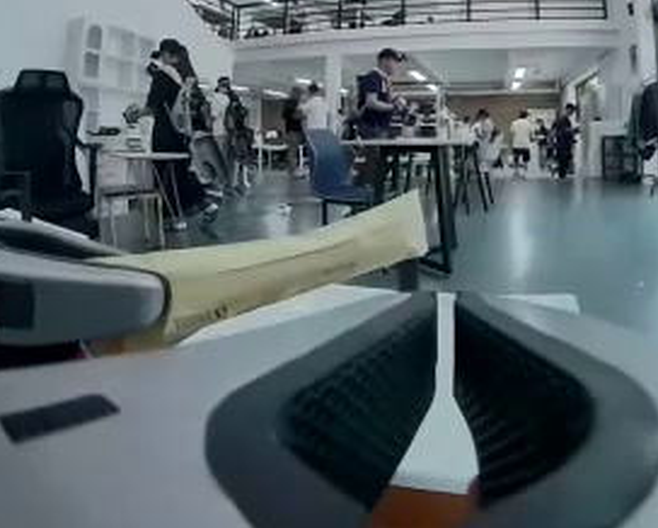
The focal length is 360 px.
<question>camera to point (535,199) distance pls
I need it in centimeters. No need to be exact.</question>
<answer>Its depth is about 365 centimeters.</answer>
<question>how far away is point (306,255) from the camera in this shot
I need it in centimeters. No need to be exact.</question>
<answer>Close to 21 centimeters.</answer>
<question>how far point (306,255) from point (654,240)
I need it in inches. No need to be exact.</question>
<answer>110 inches</answer>
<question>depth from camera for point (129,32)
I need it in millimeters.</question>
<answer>Approximately 3480 millimeters.</answer>
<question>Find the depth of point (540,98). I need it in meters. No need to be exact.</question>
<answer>About 5.39 meters.</answer>
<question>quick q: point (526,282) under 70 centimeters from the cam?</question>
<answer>No</answer>
